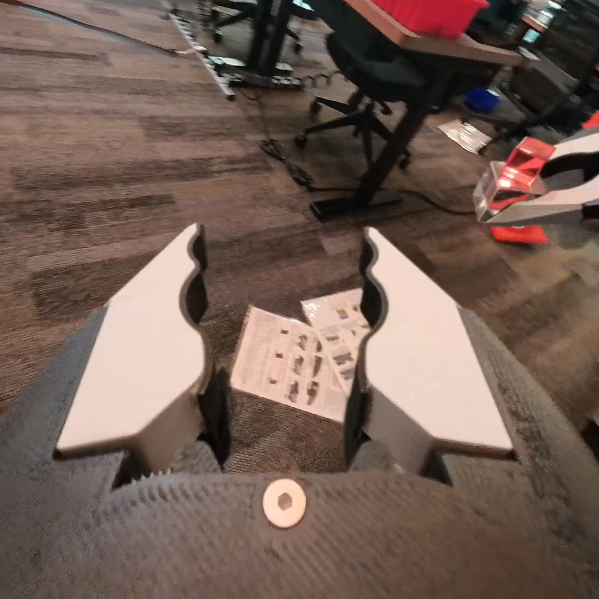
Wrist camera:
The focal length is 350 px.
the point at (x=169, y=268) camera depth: 0.1 m.
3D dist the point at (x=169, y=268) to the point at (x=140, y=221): 1.3 m.
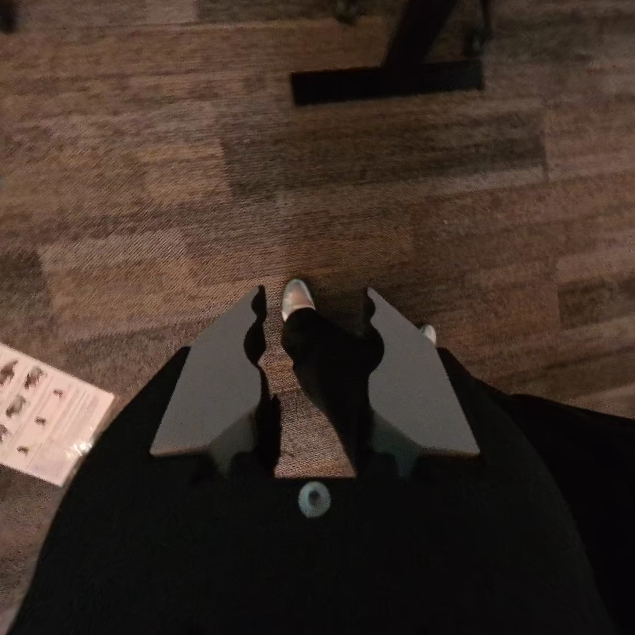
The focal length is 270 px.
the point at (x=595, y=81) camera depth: 0.9 m.
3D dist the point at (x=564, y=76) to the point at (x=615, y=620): 1.3 m.
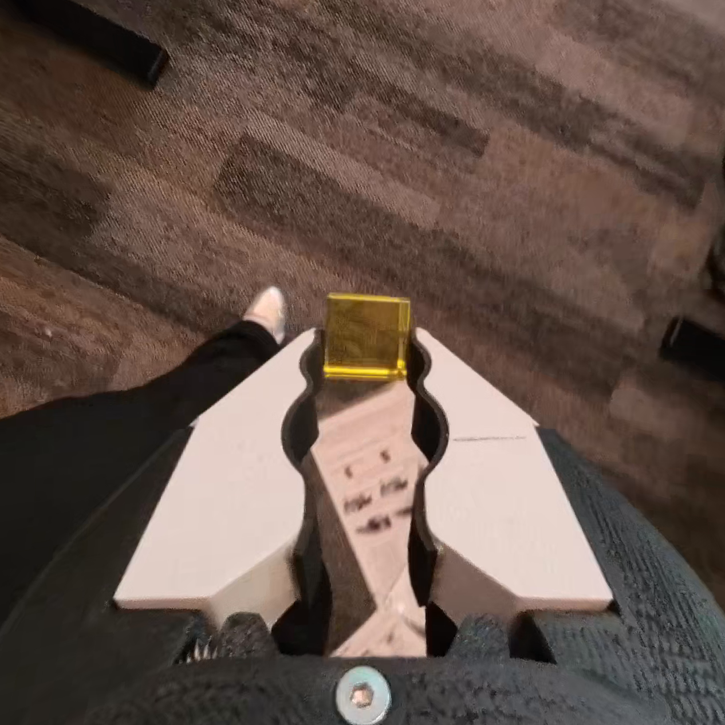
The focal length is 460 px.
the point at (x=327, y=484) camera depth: 1.0 m.
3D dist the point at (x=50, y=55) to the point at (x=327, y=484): 1.1 m.
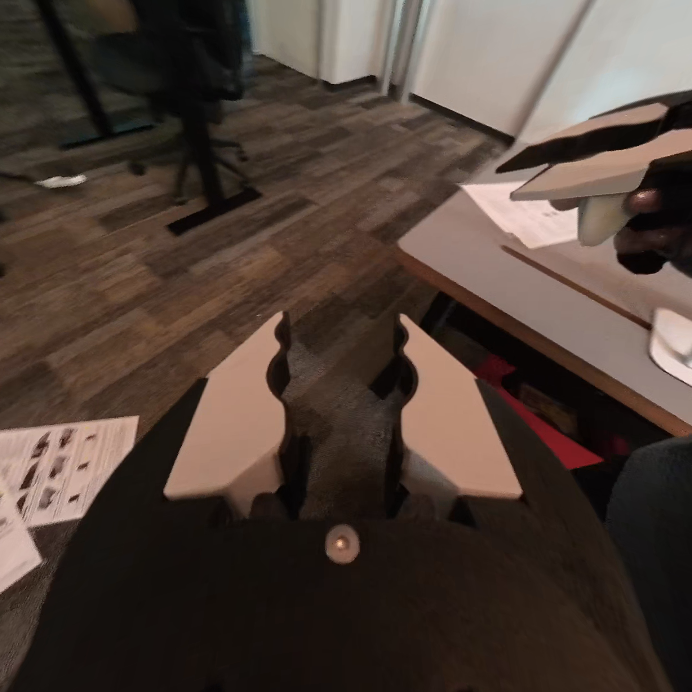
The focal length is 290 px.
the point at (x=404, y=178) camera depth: 2.1 m.
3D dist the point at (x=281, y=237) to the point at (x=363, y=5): 2.6 m.
